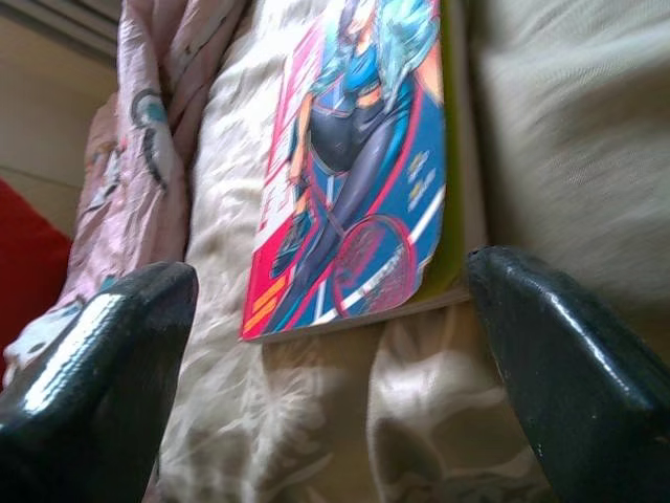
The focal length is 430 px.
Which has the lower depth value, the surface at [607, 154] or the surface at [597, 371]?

The surface at [597, 371].

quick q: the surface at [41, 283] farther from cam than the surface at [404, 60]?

Yes.

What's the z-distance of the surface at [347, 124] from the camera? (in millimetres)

200 mm.

